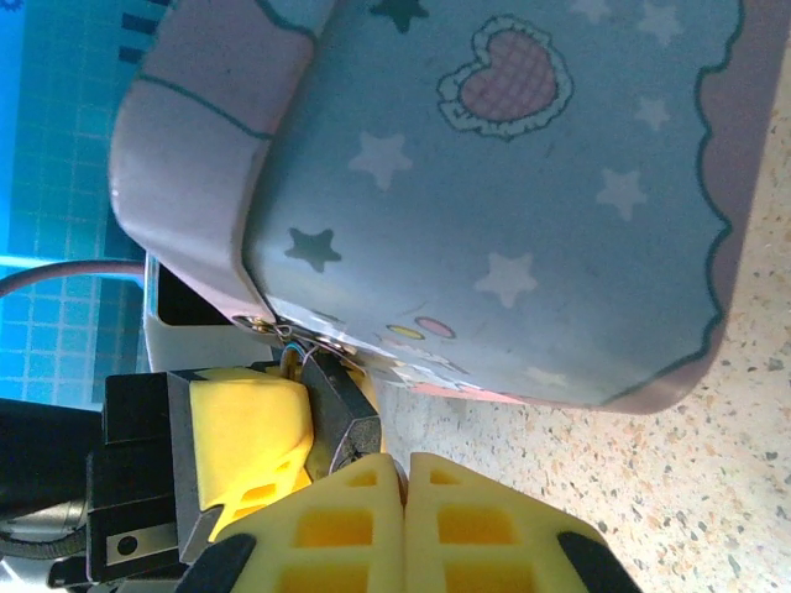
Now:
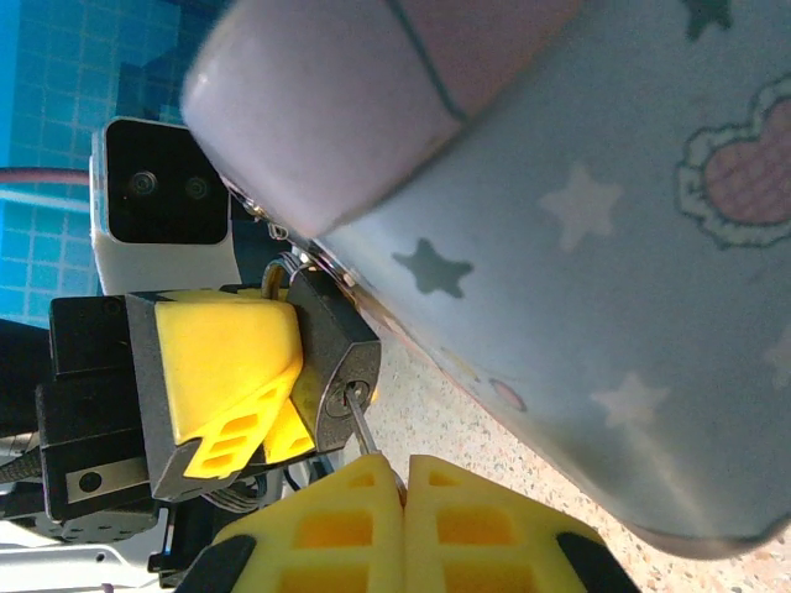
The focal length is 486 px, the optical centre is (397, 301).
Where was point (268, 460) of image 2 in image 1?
hidden
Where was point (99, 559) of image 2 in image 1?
out of view
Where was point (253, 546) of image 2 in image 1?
on the gripper
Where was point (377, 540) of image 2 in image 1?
on the gripper
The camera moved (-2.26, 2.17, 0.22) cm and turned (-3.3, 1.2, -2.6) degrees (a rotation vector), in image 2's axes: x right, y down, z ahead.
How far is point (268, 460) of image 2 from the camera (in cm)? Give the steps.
Match in image 1: hidden, so can't triangulate
Depth ≈ 14.7 cm
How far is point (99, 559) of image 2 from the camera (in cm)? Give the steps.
Match in image 1: out of view, so can't triangulate
Depth ≈ 36.7 cm
